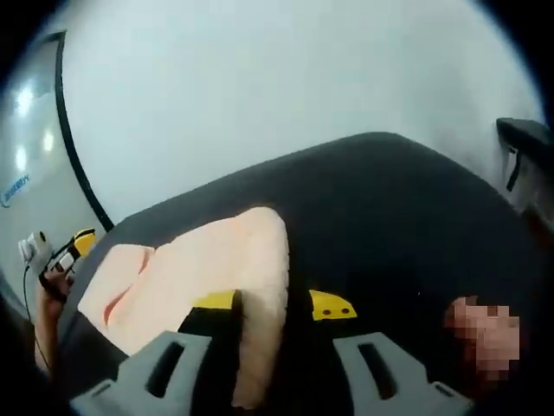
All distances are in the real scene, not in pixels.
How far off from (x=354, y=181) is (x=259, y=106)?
12.45 inches

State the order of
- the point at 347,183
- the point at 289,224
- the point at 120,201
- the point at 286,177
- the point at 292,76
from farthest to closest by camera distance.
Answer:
the point at 120,201 → the point at 292,76 → the point at 286,177 → the point at 347,183 → the point at 289,224

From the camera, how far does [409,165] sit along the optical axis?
20.6 centimetres

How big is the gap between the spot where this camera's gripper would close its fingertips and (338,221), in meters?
0.078

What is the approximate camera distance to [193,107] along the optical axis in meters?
0.409

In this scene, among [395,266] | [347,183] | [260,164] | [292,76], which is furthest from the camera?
[260,164]

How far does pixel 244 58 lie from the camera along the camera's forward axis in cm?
33.5

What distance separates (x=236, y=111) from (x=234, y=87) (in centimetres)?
6.7

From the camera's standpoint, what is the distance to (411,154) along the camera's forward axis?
22.8 centimetres

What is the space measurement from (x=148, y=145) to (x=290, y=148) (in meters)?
0.461

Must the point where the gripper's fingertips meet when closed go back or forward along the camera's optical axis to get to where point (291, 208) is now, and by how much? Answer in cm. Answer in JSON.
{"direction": "forward", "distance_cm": 9.6}

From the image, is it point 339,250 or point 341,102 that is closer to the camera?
point 339,250

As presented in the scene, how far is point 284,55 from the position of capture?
1.071 ft

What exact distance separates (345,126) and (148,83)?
1.950 ft

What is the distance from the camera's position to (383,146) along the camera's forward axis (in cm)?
29.4

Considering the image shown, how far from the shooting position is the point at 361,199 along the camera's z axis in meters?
0.186

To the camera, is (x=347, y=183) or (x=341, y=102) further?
(x=341, y=102)

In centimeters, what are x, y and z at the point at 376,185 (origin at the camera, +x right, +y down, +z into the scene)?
(12.0, -2.6, 19.6)

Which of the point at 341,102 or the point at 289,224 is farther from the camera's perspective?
the point at 341,102

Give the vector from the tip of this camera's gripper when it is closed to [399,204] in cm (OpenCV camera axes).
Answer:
(11.3, -5.8, 2.6)

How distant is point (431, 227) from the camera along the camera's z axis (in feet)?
0.370

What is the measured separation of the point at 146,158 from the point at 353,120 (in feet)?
2.123

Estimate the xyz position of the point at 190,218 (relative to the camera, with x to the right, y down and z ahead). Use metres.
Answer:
(-0.158, 0.022, 0.314)

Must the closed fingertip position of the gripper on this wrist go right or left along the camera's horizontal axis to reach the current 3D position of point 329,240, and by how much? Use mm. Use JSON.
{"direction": "right", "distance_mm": 36}

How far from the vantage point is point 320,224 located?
0.177 meters

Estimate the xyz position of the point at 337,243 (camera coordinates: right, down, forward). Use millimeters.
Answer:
(52, 31, 148)

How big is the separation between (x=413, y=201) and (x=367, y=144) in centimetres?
22.2
